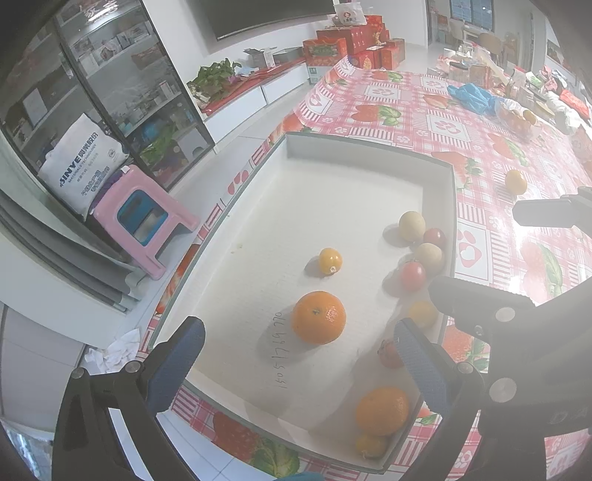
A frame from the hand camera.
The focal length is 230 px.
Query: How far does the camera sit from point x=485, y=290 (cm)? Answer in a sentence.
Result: The camera is separated from point x=485, y=290 by 6.2 cm.
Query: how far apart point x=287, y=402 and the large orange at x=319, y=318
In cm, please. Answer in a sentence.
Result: The distance of point x=287, y=402 from the large orange at x=319, y=318 is about 7.6 cm.
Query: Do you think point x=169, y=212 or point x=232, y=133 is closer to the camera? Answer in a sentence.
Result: Of point x=232, y=133 and point x=169, y=212, the one nearer the lens is point x=169, y=212.
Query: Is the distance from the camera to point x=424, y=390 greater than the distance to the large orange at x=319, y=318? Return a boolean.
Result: False
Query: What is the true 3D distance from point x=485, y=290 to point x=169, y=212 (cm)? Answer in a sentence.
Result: Point x=169, y=212 lies at a distance from point x=485, y=290 of about 109.8 cm.
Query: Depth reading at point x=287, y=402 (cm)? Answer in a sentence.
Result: The camera's distance to point x=287, y=402 comes out to 15.0 cm.
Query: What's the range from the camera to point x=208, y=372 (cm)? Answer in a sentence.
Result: The depth of point x=208, y=372 is 17.2 cm.
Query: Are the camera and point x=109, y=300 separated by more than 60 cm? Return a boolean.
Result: True
